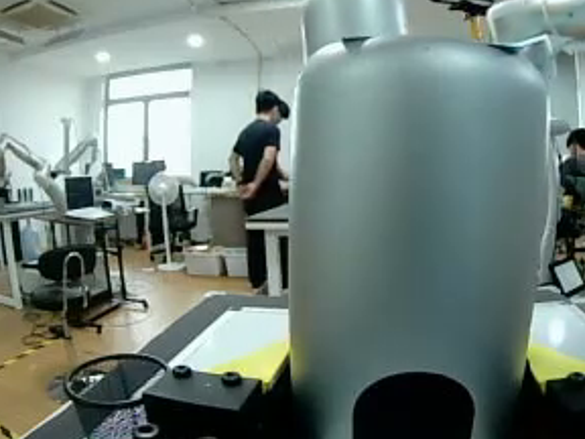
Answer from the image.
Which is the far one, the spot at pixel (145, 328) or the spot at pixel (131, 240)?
spot at pixel (131, 240)

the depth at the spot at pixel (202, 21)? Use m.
4.13

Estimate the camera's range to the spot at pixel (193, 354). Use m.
0.56

